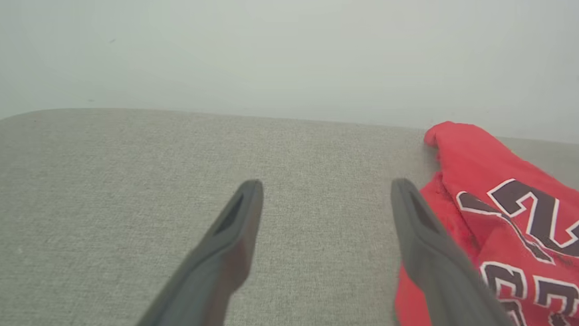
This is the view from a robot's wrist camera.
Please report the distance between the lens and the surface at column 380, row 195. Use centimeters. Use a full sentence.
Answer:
The surface at column 380, row 195 appears at a camera distance of 29.6 cm.
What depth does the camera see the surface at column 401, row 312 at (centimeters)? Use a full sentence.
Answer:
The distance between the lens and the surface at column 401, row 312 is 19.5 cm.
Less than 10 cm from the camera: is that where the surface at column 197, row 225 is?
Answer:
No.
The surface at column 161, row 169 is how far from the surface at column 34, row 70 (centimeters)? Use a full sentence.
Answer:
As the crow flies, the surface at column 34, row 70 to the surface at column 161, row 169 is 46.9 cm.
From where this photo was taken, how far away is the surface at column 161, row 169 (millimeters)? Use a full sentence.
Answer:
The estimated depth of the surface at column 161, row 169 from the camera is 327 mm.
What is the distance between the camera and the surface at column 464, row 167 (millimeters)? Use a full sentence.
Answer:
In camera coordinates, the surface at column 464, row 167 has a depth of 302 mm.
